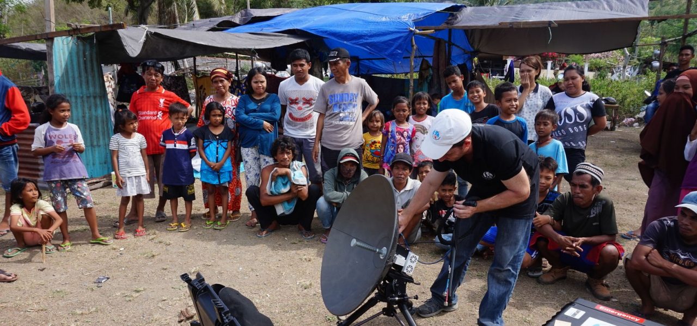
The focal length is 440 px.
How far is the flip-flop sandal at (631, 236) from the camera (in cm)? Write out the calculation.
Endpoints: (620, 235), (640, 235)
Real size ≈ 21.6 cm
Apparent size = 640 − 620 = 20 px
Distance from the camera = focal length × real size ÷ apparent size = 440 × 21.6 ÷ 20 = 475.2 cm
